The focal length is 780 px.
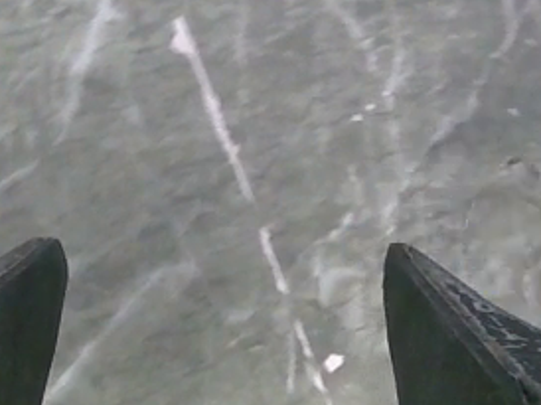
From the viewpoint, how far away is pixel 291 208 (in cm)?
34.4

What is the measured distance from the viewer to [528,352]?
0.325 feet

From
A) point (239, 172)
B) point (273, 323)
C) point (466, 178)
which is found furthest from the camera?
point (466, 178)

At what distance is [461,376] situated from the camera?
105 millimetres

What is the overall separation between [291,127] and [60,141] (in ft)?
0.348

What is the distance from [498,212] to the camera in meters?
0.378

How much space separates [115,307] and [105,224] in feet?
0.115

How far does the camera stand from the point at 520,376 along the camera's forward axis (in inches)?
3.54

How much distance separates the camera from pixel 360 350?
0.325m

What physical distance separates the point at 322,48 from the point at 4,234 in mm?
181

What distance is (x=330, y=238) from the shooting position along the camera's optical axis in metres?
0.343

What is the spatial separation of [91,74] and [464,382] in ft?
0.891

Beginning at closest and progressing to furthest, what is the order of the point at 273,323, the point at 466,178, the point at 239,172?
the point at 273,323 → the point at 239,172 → the point at 466,178

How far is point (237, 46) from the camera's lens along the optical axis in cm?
37.2

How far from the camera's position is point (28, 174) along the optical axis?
31.2cm

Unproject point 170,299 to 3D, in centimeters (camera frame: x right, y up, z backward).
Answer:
(-4.0, -3.8, -30.9)

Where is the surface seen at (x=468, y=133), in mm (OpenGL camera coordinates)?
(101, 35, -394)

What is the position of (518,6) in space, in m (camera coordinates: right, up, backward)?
(0.144, 0.114, -0.447)

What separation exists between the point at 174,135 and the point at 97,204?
0.159 ft

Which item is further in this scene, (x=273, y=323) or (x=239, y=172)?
(x=239, y=172)

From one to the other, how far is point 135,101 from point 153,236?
6.4 centimetres
